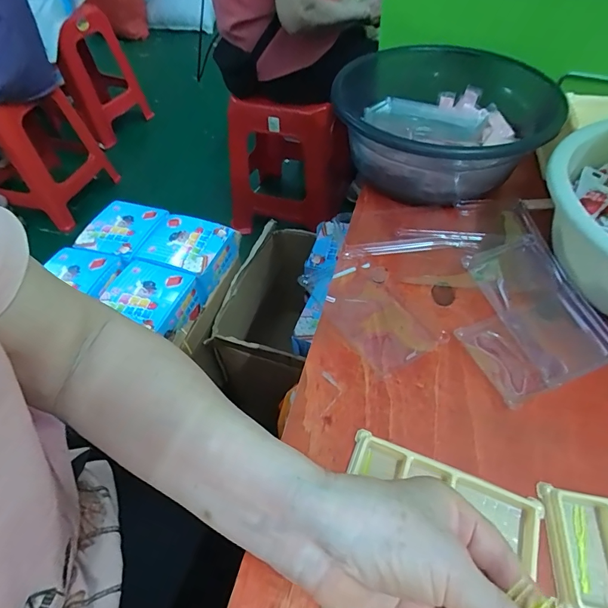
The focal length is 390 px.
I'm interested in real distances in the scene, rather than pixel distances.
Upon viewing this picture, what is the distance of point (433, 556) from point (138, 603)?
1.292 ft

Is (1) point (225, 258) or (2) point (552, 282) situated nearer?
(2) point (552, 282)

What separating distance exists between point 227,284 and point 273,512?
688mm

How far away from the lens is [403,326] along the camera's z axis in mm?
387

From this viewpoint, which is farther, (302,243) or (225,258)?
(302,243)

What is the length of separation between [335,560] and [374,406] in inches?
6.22

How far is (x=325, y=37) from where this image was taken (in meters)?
0.790

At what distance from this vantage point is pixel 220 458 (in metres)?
0.220

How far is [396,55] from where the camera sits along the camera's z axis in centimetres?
54.0

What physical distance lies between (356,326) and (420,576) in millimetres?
238

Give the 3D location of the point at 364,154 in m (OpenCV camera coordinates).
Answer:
(0.075, -0.184, 0.480)

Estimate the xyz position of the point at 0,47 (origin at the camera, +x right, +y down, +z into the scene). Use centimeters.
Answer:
(-83.6, -70.6, 107.4)

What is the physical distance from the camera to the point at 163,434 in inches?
9.27

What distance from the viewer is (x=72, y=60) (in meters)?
1.621

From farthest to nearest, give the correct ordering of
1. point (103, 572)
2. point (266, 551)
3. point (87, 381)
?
point (103, 572)
point (87, 381)
point (266, 551)

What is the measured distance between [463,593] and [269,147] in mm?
1628

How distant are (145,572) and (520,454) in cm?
41.1

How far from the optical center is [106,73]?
74.11 inches

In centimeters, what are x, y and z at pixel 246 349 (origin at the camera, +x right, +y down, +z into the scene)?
(-10.5, 8.3, 71.6)

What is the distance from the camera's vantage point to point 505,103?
0.541 metres

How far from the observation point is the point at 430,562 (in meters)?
0.181

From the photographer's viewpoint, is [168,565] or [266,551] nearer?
[266,551]

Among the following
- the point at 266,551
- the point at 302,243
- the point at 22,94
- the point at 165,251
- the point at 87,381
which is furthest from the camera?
the point at 22,94
